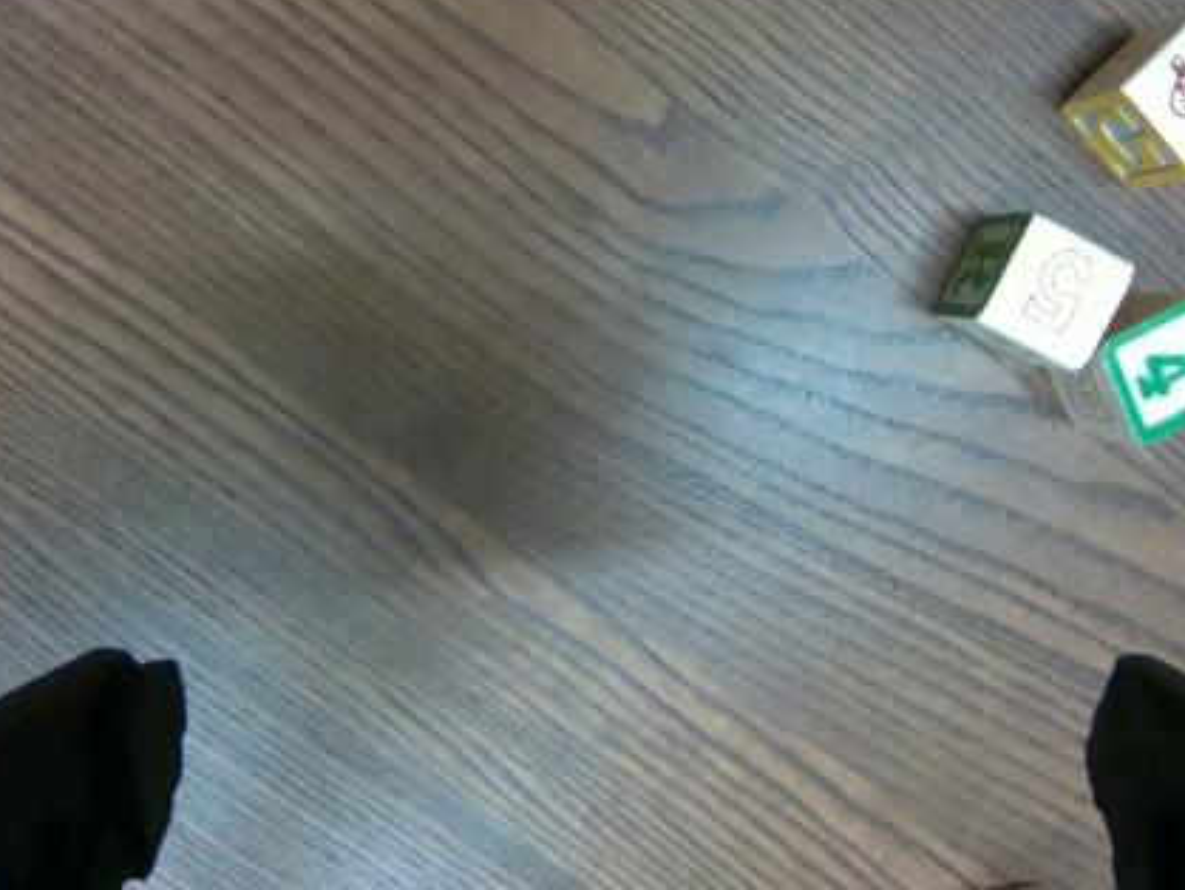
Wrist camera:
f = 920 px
How broad is the pale picture cube located at (x=1036, y=290)?

4.0cm

Need depth of the pale picture cube located at (x=1036, y=290) from the camera.

22.5cm

